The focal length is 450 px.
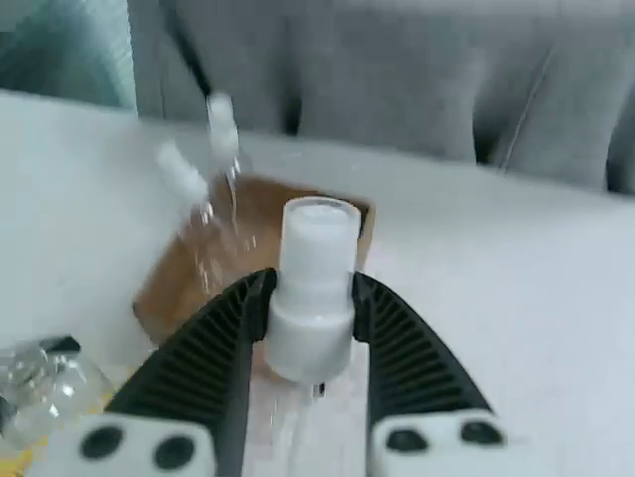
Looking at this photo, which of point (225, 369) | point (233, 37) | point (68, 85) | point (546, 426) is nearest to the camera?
point (225, 369)

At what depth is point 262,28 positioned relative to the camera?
0.437m

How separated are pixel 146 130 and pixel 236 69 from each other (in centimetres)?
13.3

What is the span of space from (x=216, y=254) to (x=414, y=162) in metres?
0.227

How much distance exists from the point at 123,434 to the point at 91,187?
45.6cm

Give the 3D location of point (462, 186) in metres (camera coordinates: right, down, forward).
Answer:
(0.138, -0.053, 0.455)

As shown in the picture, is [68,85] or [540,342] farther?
[68,85]

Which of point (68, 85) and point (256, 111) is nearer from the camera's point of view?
point (256, 111)

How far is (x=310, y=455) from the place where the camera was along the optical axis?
0.307 m

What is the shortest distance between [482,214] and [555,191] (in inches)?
3.23

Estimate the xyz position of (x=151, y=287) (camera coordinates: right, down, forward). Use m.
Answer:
(-0.131, 0.036, 0.335)

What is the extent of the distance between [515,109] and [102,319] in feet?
1.414

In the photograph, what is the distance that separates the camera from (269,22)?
0.429 meters

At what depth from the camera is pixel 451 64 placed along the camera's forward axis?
40.9 cm

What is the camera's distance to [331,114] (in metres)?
0.490

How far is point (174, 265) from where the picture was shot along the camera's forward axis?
1.182 ft

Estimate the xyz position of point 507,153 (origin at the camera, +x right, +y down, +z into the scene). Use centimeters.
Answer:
(19.1, -9.0, 47.5)

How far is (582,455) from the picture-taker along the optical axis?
0.986 feet

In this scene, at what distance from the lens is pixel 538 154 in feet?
1.523

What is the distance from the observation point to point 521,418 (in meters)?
0.317

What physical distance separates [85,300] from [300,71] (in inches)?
11.77

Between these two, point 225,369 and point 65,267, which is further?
point 65,267

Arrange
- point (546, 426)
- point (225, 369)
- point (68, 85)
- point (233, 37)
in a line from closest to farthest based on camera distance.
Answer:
point (225, 369), point (546, 426), point (233, 37), point (68, 85)
